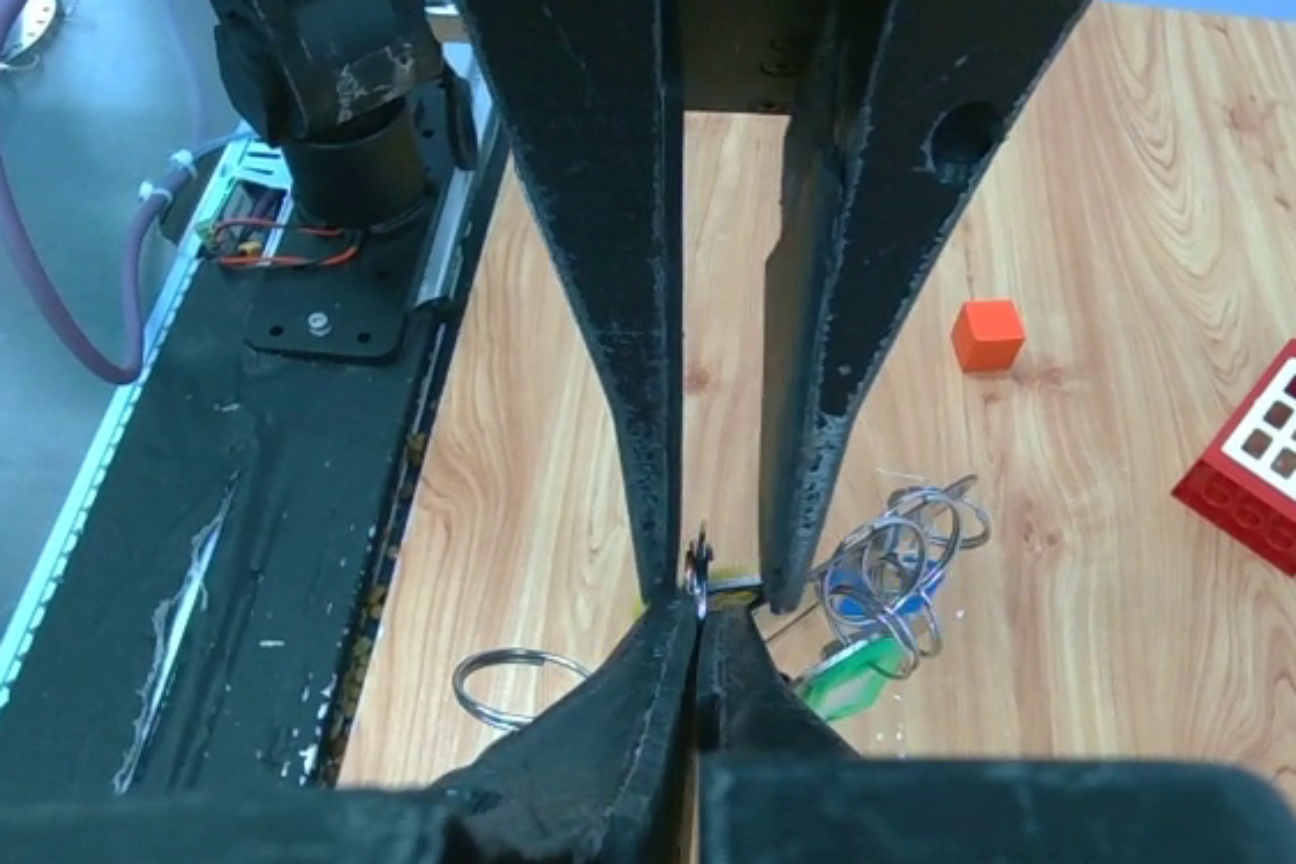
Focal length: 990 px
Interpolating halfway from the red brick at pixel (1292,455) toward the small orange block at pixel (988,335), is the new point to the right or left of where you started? left
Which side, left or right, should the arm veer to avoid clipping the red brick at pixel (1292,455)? left
